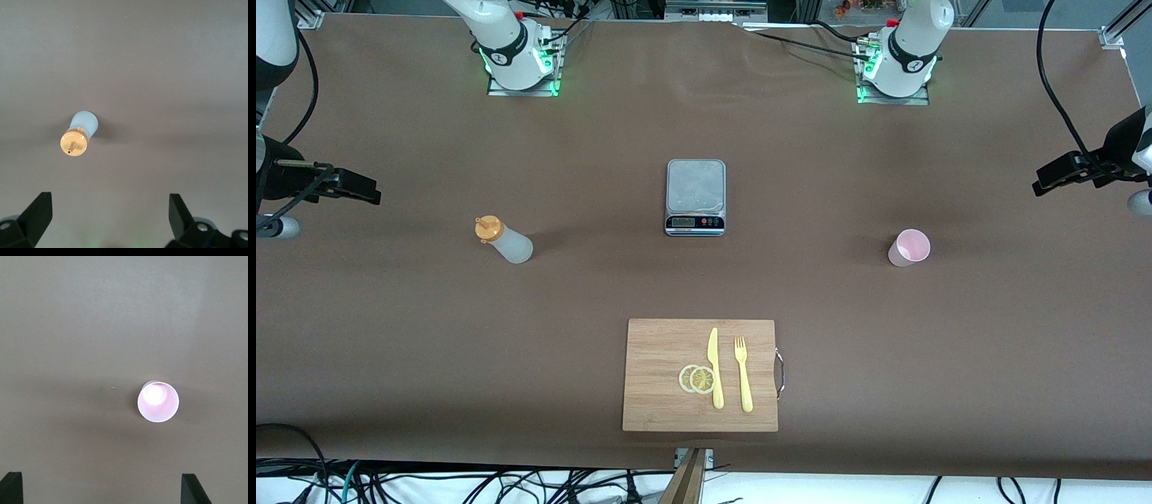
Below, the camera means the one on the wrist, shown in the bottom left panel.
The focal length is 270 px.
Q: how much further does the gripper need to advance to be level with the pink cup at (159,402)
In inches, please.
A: 16.5 inches.
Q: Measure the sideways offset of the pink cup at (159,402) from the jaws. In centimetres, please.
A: Right: 9.4 centimetres.
